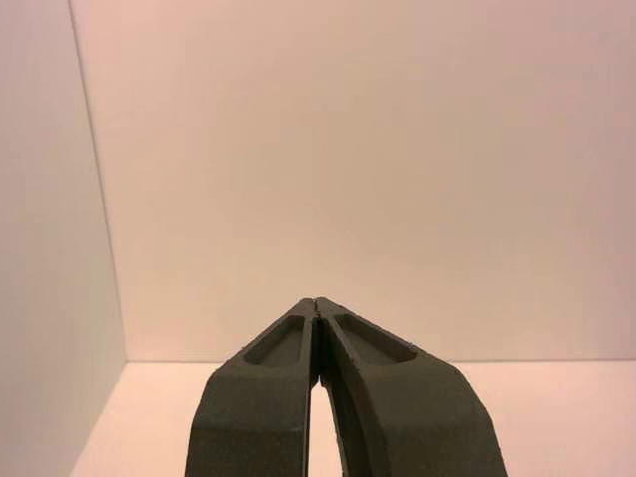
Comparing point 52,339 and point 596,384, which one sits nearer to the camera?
point 52,339

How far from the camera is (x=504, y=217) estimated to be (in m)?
0.616

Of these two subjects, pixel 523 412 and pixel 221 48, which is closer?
pixel 221 48

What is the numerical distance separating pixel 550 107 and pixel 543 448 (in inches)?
16.83

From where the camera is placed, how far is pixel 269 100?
531 mm

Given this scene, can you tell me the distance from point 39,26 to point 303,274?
1.440 ft

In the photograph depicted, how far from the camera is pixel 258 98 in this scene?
53.0 centimetres

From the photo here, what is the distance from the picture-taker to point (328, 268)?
63.2cm

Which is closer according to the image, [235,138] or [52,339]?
[52,339]

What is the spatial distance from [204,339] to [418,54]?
1.663 ft

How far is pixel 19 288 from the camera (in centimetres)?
40.6

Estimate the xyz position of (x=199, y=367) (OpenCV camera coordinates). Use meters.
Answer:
(-0.188, 0.204, 0.666)

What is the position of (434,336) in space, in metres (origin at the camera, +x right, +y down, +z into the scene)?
(0.183, 0.155, 0.693)

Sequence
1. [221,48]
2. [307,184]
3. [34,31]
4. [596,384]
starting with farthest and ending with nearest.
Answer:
[596,384] → [307,184] → [221,48] → [34,31]

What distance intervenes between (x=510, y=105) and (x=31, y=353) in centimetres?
62.2

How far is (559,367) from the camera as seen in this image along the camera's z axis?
689 mm

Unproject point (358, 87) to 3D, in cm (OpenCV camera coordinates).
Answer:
(4.9, -18.5, 53.2)

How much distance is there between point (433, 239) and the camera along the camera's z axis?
62.3 centimetres

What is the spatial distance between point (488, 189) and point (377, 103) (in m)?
0.195

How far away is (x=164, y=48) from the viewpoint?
0.503m

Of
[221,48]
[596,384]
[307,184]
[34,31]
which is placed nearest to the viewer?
[34,31]

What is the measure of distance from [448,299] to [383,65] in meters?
0.355

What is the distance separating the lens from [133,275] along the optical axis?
0.619 meters
